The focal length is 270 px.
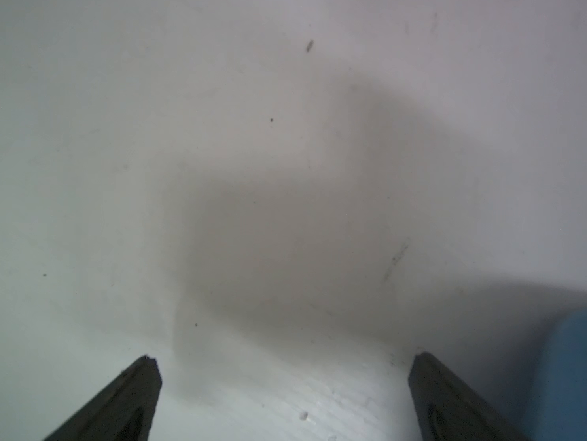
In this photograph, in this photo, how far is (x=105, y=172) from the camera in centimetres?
10.4

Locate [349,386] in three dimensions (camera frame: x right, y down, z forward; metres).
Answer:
(0.022, 0.061, 0.106)

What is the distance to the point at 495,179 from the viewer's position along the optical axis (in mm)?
102

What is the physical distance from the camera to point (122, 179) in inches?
4.09

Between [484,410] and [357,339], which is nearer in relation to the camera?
[484,410]

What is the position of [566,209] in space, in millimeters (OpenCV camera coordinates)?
(101, -4, 102)

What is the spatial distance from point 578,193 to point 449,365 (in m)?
0.077

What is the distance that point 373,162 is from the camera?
10.3cm

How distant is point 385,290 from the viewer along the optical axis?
10.4 centimetres

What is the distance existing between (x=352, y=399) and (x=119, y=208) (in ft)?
0.382

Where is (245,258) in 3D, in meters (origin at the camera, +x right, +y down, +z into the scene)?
(-0.020, 0.014, 0.106)

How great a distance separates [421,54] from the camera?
0.100 m

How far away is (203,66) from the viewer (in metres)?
0.101

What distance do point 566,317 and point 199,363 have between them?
14.2 centimetres

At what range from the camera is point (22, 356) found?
10.9cm

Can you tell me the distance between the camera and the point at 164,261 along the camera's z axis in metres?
0.106

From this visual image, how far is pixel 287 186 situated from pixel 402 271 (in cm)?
5.4

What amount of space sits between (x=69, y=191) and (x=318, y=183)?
100 millimetres

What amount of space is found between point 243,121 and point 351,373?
10.1 centimetres

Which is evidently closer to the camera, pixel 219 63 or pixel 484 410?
pixel 484 410
